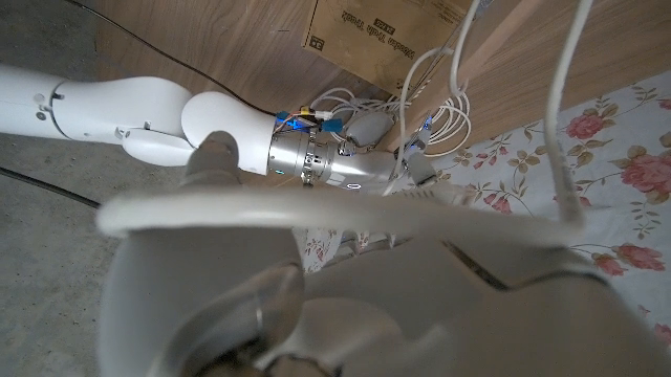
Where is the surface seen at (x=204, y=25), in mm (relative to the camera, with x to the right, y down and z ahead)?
(-236, -292, 438)

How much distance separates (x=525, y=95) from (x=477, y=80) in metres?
0.100

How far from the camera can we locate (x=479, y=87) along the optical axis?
0.443 metres

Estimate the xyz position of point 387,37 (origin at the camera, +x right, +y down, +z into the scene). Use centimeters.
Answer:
(8.3, -21.1, 33.9)

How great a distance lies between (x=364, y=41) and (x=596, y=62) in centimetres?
37.9

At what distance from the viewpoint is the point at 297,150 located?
30.5 centimetres

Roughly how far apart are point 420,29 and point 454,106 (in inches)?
8.23

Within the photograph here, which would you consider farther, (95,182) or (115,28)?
(95,182)

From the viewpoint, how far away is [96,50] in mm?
529

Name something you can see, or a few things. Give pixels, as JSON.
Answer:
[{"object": "white cable", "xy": [314, 214]}]

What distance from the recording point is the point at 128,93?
26.7 centimetres

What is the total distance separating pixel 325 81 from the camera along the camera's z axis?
1.609ft

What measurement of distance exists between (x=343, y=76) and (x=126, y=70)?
0.528 meters

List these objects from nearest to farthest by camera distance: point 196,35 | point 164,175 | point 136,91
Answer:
point 136,91 → point 196,35 → point 164,175

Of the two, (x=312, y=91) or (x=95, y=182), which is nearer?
(x=312, y=91)

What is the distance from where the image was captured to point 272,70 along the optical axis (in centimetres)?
49.3

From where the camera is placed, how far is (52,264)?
561mm

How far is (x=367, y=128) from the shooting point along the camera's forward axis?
305 mm
